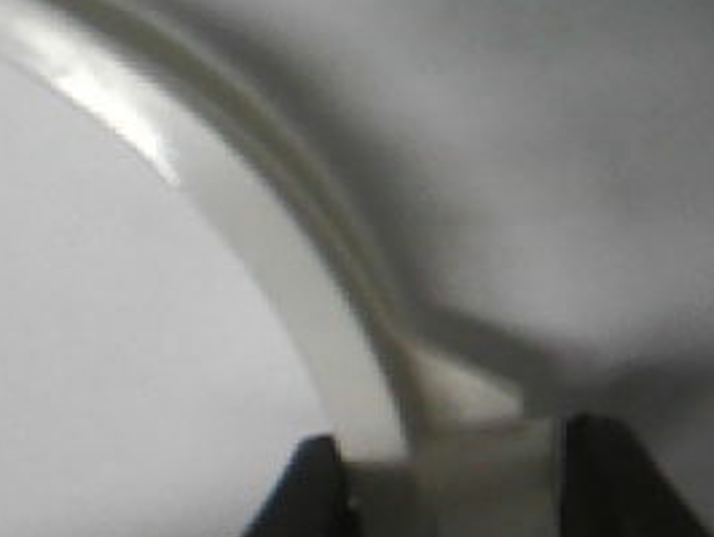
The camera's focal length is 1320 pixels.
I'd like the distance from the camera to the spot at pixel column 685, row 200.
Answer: 13.3 cm
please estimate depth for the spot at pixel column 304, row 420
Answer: 14.2 cm
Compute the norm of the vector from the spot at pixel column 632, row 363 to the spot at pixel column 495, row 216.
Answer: 2.1 cm
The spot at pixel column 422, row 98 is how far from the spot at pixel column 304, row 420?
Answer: 3.6 cm
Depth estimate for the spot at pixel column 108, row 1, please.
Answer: 13.0 cm
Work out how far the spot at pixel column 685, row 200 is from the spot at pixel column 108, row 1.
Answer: 6.1 cm
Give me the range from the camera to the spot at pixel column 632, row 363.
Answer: 13.6 cm
